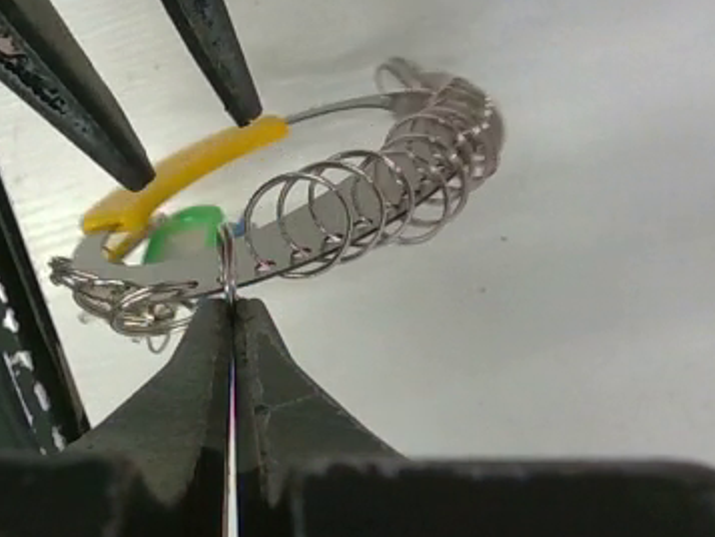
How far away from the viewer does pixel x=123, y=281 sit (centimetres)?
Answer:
Roughly 16.5 cm from the viewpoint.
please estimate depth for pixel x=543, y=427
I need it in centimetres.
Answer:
Somewhere near 31.6 cm.
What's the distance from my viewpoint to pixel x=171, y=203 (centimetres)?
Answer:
About 27.5 cm.
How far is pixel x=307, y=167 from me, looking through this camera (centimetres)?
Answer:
It's 25.4 cm away.
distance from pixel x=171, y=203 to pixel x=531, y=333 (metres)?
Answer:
Around 0.141 m, point to point.
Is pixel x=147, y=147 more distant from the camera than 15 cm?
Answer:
yep
